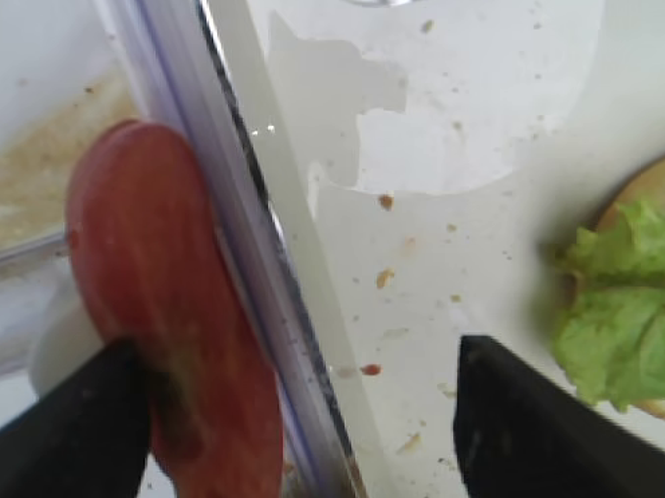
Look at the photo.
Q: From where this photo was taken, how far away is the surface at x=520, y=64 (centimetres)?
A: 16.5 centimetres
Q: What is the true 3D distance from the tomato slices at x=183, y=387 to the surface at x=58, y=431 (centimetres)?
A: 3.7 centimetres
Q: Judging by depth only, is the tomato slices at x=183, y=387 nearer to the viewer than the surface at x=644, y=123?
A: yes
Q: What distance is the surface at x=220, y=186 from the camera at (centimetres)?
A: 16.7 centimetres
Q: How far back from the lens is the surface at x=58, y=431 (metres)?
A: 0.083 metres
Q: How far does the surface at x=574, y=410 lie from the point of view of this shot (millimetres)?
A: 92 millimetres
